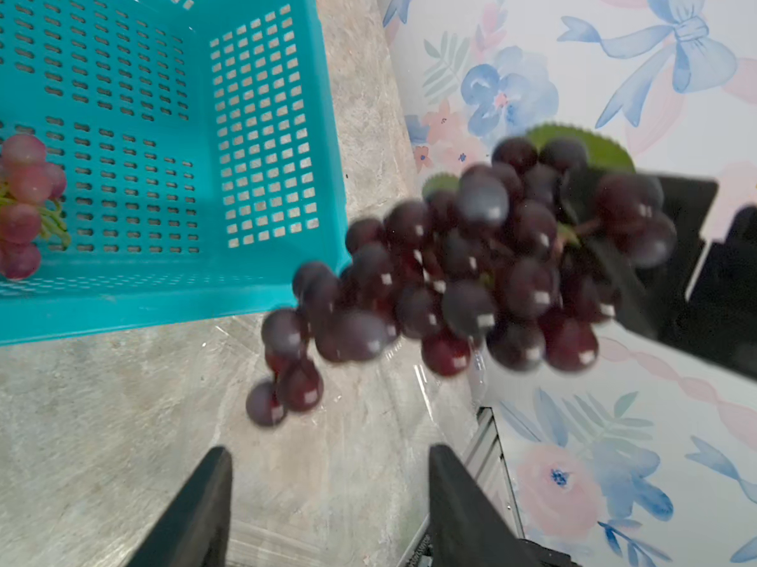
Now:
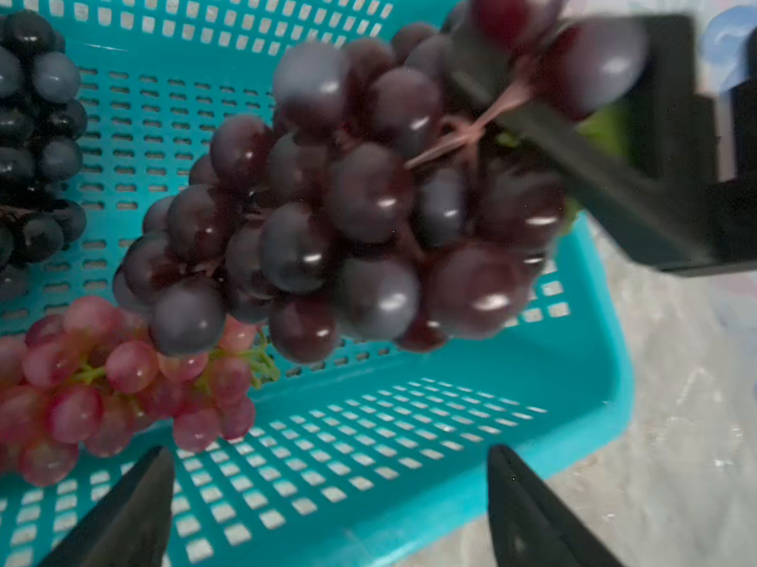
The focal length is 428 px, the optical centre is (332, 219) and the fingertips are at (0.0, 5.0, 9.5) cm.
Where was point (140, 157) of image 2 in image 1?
out of view
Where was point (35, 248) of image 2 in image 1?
out of view
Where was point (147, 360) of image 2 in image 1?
out of view
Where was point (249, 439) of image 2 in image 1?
[31, 277]
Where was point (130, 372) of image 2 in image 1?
out of view
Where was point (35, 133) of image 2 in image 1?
out of view
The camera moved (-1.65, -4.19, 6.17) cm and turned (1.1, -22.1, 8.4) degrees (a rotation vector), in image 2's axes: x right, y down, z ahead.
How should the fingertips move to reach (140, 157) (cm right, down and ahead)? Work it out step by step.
In image 1: out of view, so can't triangulate
Depth ≈ 22.3 cm
Right of the camera = (x - centre x) * depth / focal length = (140 - 332) * 22.3 / 428 = -10.0 cm
Down from the camera = (y - centre y) * depth / focal length = (157 - 219) * 22.3 / 428 = -3.2 cm
Offset = (right, down, depth) - fingertips = (-10.0, -3.2, 22.3) - (0.0, 5.0, 9.5) = (-10.0, -8.2, 12.8) cm
Between the fingers? no
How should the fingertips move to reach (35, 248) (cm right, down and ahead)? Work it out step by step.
In image 1: out of view, so can't triangulate
Depth ≈ 16.3 cm
Right of the camera = (x - centre x) * depth / focal length = (35 - 332) * 16.3 / 428 = -11.3 cm
Down from the camera = (y - centre y) * depth / focal length = (248 - 219) * 16.3 / 428 = 1.1 cm
Offset = (right, down, depth) - fingertips = (-11.3, 1.1, 16.3) - (0.0, 5.0, 9.5) = (-11.3, -3.9, 6.8) cm
Between the fingers? no
